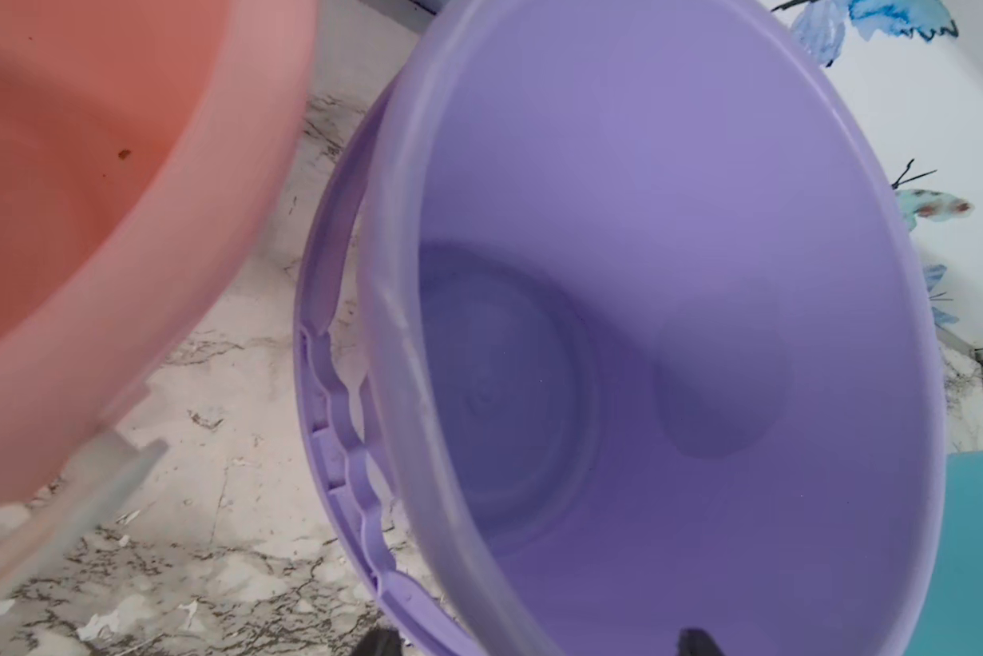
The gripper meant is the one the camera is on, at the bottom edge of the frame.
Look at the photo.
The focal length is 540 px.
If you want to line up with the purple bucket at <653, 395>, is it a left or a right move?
right

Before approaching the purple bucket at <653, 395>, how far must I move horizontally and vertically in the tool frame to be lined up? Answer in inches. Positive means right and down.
[3, 2]

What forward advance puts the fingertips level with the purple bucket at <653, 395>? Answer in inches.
7

